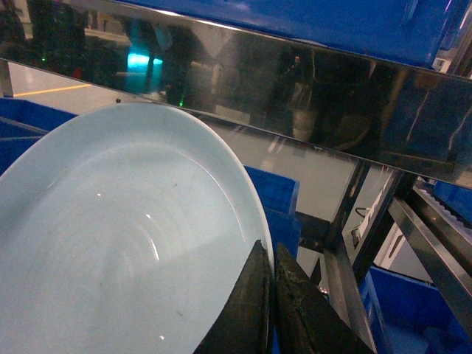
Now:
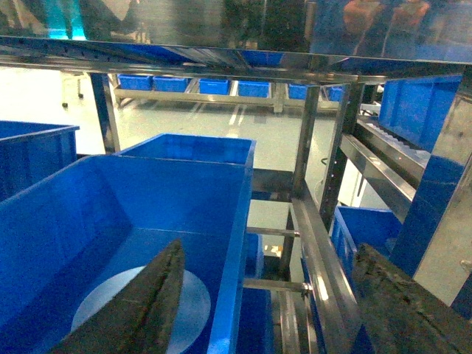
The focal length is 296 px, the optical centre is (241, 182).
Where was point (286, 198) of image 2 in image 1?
[315, 247]
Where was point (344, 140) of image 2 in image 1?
[394, 203]
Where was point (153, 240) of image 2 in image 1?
hidden
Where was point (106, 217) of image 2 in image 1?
hidden
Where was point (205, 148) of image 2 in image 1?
hidden
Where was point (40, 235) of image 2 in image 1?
hidden
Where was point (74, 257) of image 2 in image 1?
hidden
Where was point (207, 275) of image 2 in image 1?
hidden
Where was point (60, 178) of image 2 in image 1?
hidden
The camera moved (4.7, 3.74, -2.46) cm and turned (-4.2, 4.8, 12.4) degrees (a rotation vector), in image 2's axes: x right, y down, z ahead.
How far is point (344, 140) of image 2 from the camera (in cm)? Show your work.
In image 1: (394, 203)
Lens distortion: small
With the camera's turn undone = (394, 203) rotated by (4.2, -4.8, -12.4) degrees = (363, 152)
Parallax in x = 363 - 344 = 19 px
Pixels from centre = 363 - 241 = 122 px
Depth = (focal length × move right - pixels from centre × move ahead) / parallax = (296 × 4.7 - 122 × (-2.46)) / 19 = (1391.2 - (-300.12)) / 19 = 1691.32 / 19 = 89.0 cm
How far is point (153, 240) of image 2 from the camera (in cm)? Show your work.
In image 1: hidden, so can't triangulate
Depth by eye ≈ 59.7 cm
